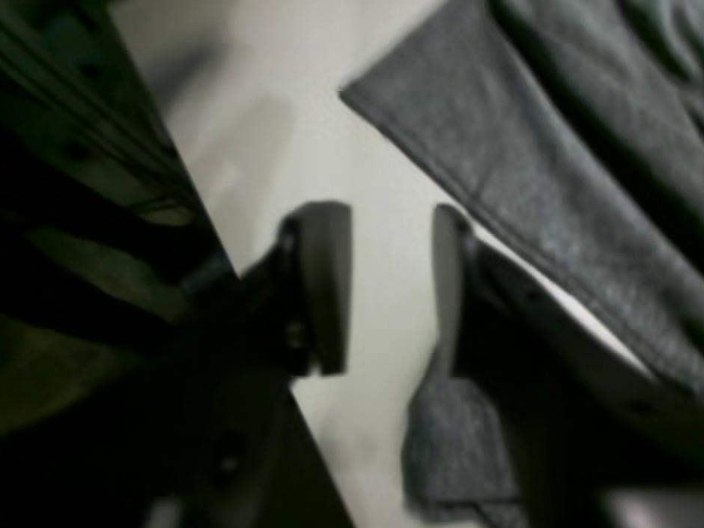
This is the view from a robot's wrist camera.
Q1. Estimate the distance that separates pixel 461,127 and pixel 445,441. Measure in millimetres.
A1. About 173 mm

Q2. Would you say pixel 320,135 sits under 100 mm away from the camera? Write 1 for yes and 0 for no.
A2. 0

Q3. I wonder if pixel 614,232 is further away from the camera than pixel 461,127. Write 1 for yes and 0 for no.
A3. 0

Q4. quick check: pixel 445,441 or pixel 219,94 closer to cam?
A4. Pixel 445,441

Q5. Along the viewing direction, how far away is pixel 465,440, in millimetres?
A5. About 175 mm

